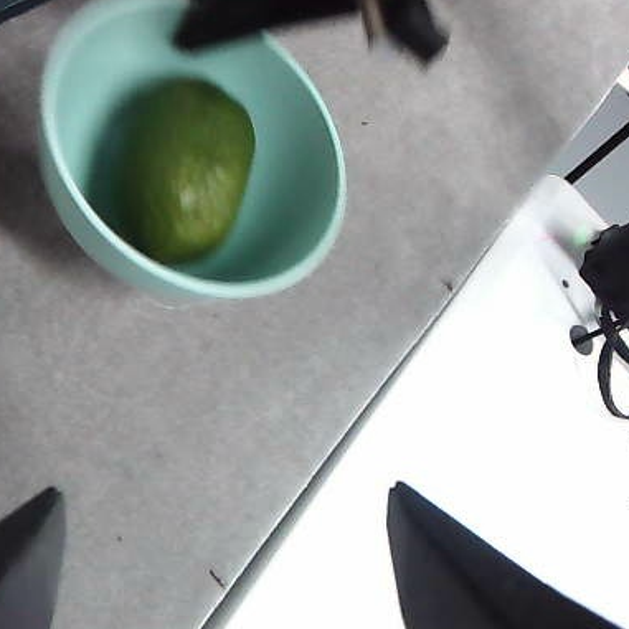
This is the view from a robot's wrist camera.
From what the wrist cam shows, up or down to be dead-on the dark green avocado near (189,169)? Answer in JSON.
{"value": "up"}

